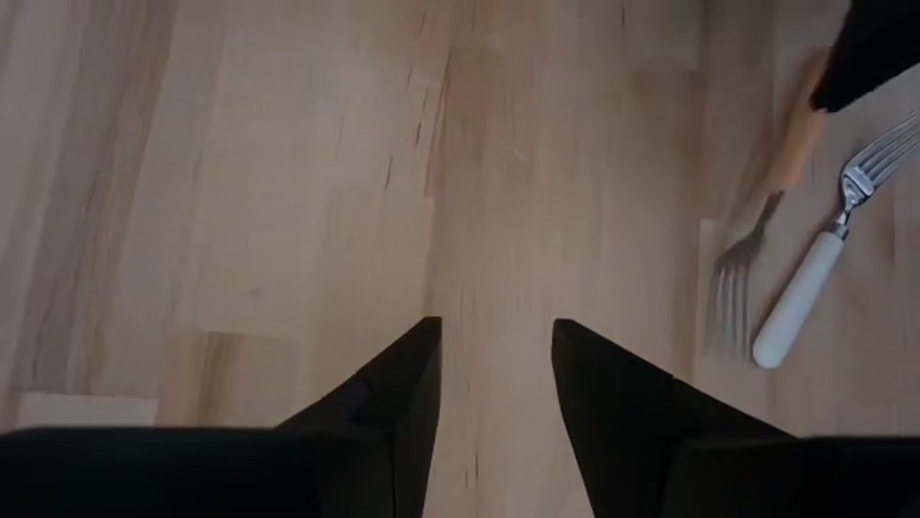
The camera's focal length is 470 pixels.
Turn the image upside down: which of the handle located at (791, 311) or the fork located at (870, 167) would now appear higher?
The handle.
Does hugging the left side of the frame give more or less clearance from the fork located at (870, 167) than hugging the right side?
More.
